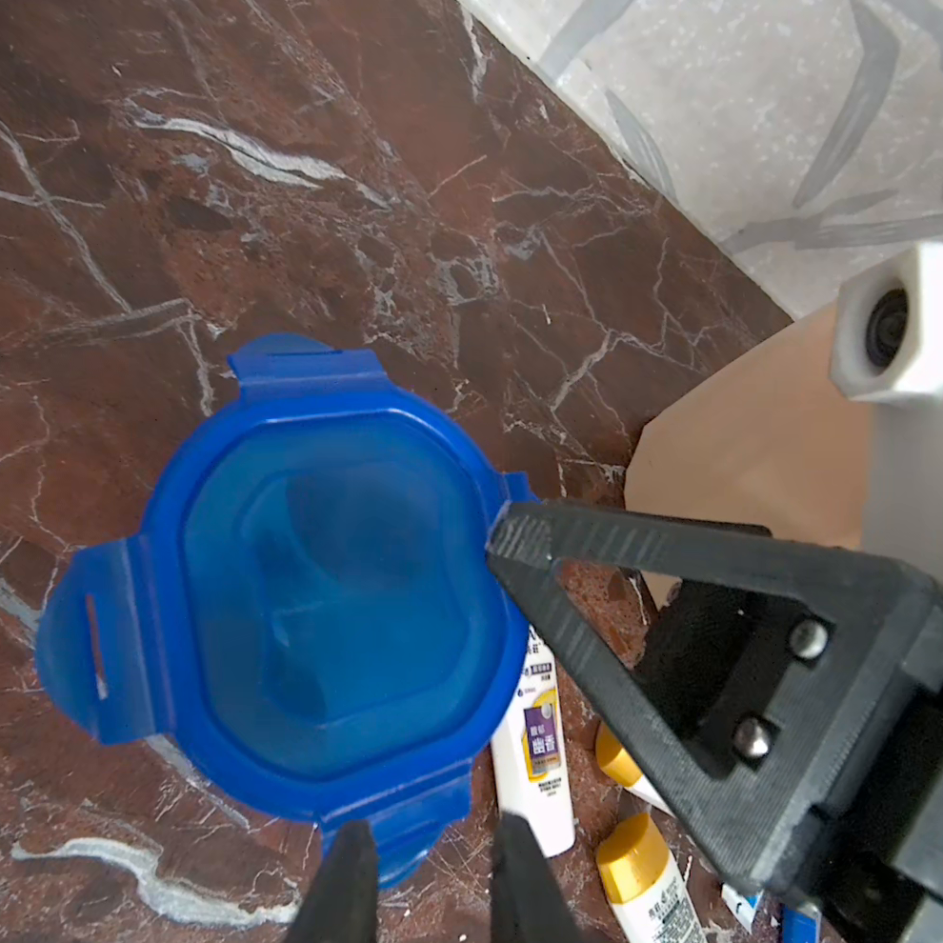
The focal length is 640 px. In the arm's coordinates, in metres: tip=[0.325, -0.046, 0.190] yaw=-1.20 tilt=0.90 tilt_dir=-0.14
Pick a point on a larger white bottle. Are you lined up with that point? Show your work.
Larger white bottle: pixel (529, 735)
Spot straight below the gripper: (334, 813)
Offset right in the image ≈ 0.142 m
Offset up in the image ≈ 0.004 m
Image right, in the arm's axes = (cos(yaw), sin(yaw)) = (cos(-1.20), sin(-1.20)) = (0.362, -0.932)
Image up, in the arm's axes = (-sin(yaw), cos(yaw)) = (0.932, 0.362)
Move = offset right · image right + offset up · image up = 0.142 · (0.362, -0.932) + 0.004 · (0.932, 0.362) = (0.055, -0.131) m
Goal = tip + move = (0.325, -0.046) + (0.055, -0.131) = (0.380, -0.177) m
Length of the move = √(0.055² + (-0.131)²) = 0.142 m
Lined up (within 0.02 m)? 0.142 ≥ 0.02, so no
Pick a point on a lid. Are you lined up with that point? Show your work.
Lid: pixel (631, 858)
Spot straight below the gripper: (334, 813)
Offset right in the image ≈ 0.207 m
Offset up in the image ≈ -0.053 m
Image right, in the arm's axes = (cos(yaw), sin(yaw)) = (cos(-1.20), sin(-1.20)) = (0.362, -0.932)
Image up, in the arm's axes = (-sin(yaw), cos(yaw)) = (0.932, 0.362)
Move = offset right · image right + offset up · image up = 0.207 · (0.362, -0.932) + (-0.053) · (0.932, 0.362) = (0.026, -0.212) m
Goal = tip + move = (0.325, -0.046) + (0.026, -0.212) = (0.351, -0.258) m
Length of the move = √(0.026² + (-0.212)²) = 0.214 m
Lined up (within 0.02 m)? 0.214 ≥ 0.02, so no
